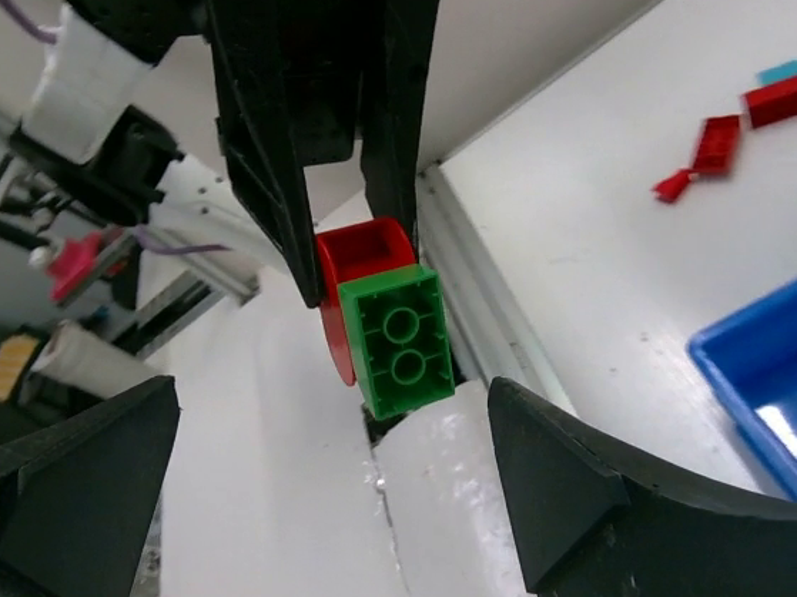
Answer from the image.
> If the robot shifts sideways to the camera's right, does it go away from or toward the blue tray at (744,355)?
toward
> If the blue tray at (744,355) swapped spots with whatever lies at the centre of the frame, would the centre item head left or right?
right
